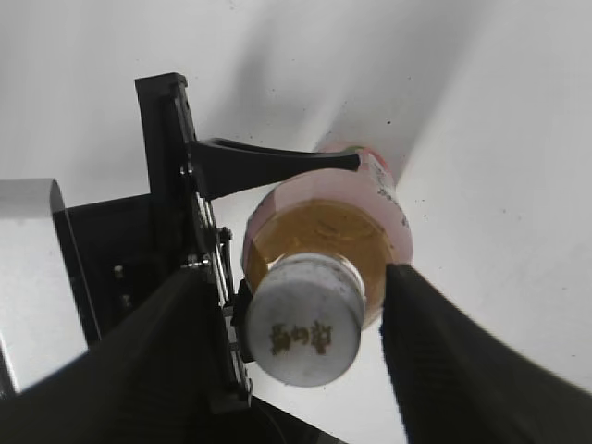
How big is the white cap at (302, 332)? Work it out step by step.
Physical span ≈ 3.1 cm
Edges: (295, 385), (313, 253)
Span in pixels = √((313 - 295)² + (385 - 253)²) = 133 px
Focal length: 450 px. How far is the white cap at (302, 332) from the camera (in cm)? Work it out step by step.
Depth = focal length · physical span / span in pixels = 450 · 3.1 / 133 = 10.5 cm
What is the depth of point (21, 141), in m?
0.357
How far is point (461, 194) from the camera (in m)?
0.302
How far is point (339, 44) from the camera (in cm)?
30.2
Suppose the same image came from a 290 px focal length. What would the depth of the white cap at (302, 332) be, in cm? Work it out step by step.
Depth = focal length · physical span / span in pixels = 290 · 3.1 / 133 = 6.8 cm
